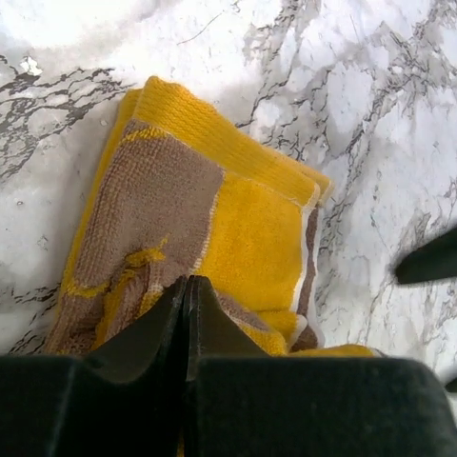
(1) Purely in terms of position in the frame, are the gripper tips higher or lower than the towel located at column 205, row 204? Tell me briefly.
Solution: In the frame, the gripper tips appear lower than the towel located at column 205, row 204.
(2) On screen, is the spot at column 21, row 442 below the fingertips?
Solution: Yes.
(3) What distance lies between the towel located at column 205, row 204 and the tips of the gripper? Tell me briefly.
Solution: My estimate: 1.3 inches.
